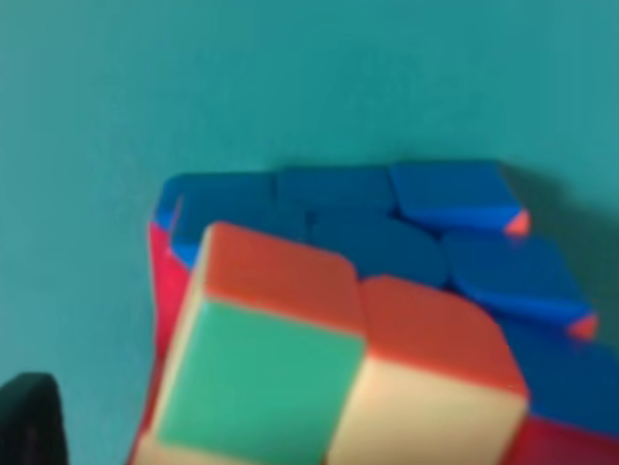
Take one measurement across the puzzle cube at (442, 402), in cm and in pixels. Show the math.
Actual span ≈ 1.9 cm
Opposite edges: (355, 386), (522, 418)
Span in pixels = √((522 − 355)² + (418 − 386)²) = 170 px
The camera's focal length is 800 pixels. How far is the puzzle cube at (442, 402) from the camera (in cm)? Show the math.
Depth = focal length × actual span ÷ span in pixels = 800 × 1.9 ÷ 170 = 8.9 cm
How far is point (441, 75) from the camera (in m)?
0.14
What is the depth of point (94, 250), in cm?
14.7
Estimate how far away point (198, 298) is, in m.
0.09
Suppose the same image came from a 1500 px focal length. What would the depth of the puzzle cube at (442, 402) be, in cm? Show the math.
Depth = focal length × actual span ÷ span in pixels = 1500 × 1.9 ÷ 170 = 16.8 cm
